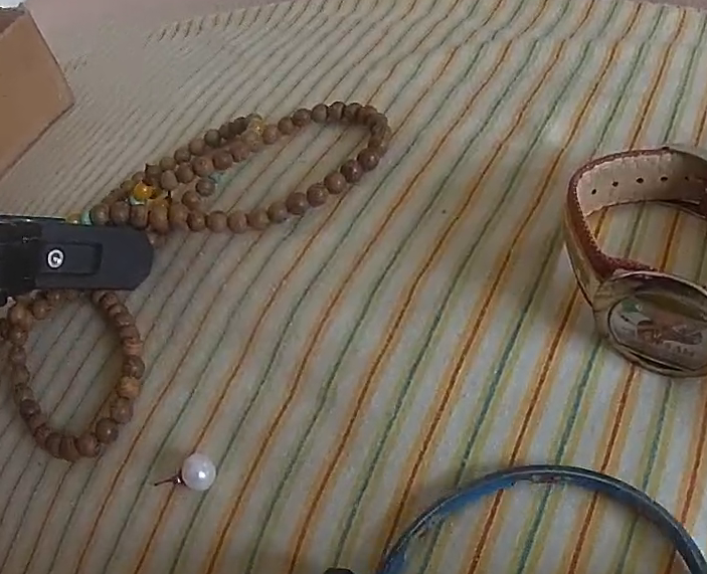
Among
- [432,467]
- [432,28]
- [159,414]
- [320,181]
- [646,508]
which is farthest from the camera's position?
[432,28]

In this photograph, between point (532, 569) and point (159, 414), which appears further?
point (159, 414)

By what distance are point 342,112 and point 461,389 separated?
0.390ft

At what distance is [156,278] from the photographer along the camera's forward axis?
19.2cm

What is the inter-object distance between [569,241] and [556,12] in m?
0.144

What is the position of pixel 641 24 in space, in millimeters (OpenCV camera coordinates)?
(104, -110, 213)

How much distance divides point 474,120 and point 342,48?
8.6 cm

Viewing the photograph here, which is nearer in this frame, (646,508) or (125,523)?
(646,508)

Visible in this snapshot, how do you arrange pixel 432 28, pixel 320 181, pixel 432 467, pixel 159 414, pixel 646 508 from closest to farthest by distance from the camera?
pixel 646 508, pixel 432 467, pixel 159 414, pixel 320 181, pixel 432 28

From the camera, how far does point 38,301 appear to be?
0.200 metres

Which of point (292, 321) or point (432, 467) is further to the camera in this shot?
point (292, 321)

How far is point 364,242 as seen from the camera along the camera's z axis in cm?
17.1

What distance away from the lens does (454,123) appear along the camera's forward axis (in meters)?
0.195

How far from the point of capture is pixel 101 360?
17.7cm

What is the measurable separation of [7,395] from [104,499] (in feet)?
0.218

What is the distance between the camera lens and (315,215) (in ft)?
0.606

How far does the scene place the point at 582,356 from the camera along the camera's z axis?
131mm

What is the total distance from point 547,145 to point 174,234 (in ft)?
0.399

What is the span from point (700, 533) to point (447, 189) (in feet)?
0.376

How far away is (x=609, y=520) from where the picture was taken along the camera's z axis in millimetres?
107

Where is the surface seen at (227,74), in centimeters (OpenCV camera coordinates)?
(-6.0, -9.5, 26.4)

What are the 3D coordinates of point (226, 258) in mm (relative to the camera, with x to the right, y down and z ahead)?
(-38, -9, 184)

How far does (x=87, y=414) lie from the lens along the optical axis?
16.6 centimetres
